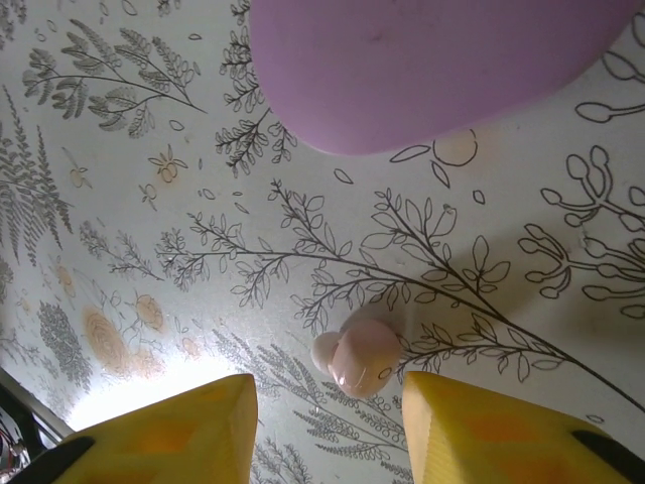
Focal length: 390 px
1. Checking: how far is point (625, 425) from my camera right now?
Depth: 3.1 inches.
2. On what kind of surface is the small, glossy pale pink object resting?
The small pink object is resting on a pale surface printed with leafy plants.
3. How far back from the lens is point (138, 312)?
Roughly 6.9 inches from the viewpoint.
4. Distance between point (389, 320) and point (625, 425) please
2.1 inches
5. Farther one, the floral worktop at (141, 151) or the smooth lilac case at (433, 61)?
The floral worktop is the more distant one.
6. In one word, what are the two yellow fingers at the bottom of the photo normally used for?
Gripping
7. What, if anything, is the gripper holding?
Nothing
